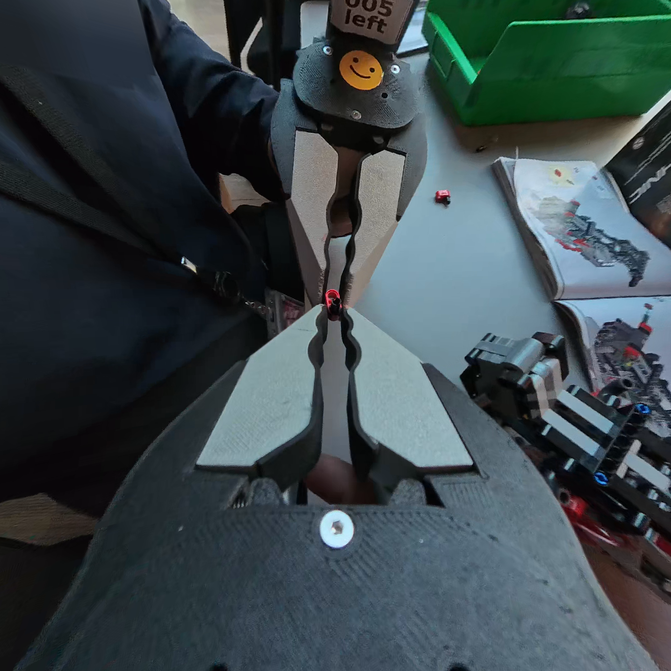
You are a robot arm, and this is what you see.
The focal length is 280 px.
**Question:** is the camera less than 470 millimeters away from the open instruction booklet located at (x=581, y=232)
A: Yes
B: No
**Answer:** A

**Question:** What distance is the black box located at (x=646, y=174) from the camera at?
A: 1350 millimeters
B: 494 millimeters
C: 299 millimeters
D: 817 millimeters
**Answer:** C

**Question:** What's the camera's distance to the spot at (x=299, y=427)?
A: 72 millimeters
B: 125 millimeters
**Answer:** A

